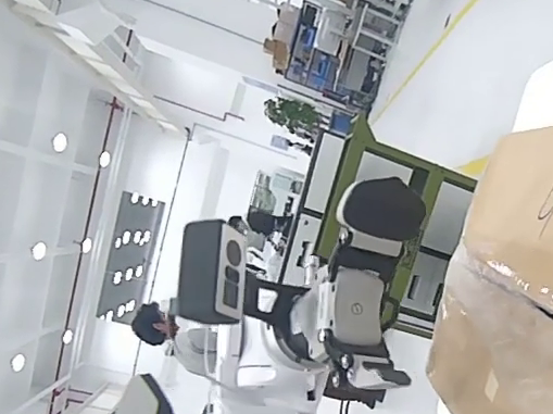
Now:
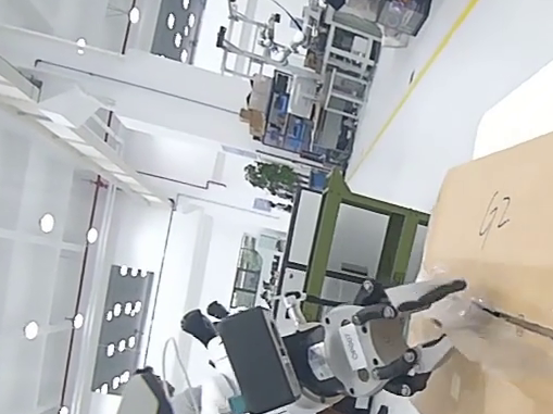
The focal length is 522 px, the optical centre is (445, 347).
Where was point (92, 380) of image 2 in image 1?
[98, 306]
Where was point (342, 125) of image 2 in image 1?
[369, 66]
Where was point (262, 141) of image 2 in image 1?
[285, 76]
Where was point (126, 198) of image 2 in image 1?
[141, 123]
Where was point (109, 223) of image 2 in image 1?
[122, 148]
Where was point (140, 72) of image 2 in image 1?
out of view
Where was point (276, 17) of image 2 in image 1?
out of view
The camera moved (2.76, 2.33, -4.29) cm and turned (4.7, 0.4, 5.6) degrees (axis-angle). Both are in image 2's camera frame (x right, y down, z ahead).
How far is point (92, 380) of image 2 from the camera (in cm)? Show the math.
Match in image 1: (98, 306)
Lens distortion: too large to triangulate
Estimated depth ≈ 625.1 cm
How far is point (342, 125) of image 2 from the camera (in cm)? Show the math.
Match in image 1: (369, 66)
Lens distortion: small
With the camera's turn undone = (369, 66) rotated by (-4.7, -0.4, -5.6) degrees = (344, 127)
Parallax in x = 344 - 342 = 2 px, too small to triangulate
Estimated depth ≈ 557.7 cm
